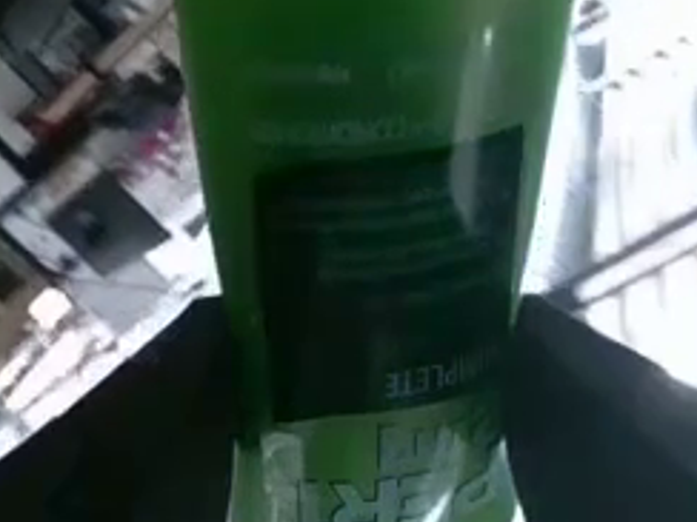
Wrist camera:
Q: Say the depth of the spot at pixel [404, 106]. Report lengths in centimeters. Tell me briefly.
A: Somewhere near 8.4 cm.
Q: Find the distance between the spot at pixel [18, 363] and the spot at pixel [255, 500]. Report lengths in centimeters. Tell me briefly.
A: approx 409.0 cm
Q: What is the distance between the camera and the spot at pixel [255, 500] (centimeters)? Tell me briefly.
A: 11.0 cm or so.
